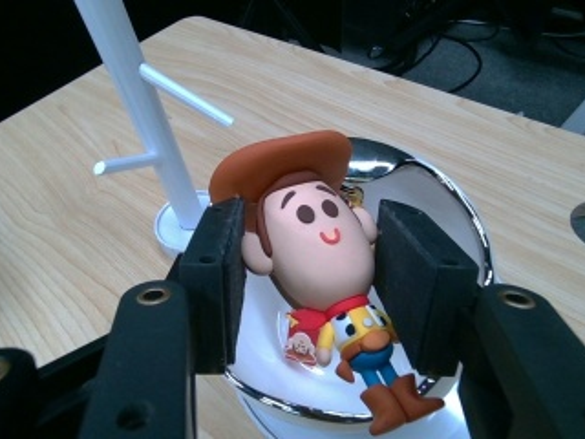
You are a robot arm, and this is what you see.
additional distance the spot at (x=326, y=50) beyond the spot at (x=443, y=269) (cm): 148.3
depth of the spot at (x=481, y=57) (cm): 151.9
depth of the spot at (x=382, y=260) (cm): 9.9
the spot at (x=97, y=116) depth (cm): 42.3
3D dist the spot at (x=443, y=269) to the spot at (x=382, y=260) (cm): 2.6
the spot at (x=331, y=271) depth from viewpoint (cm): 9.1
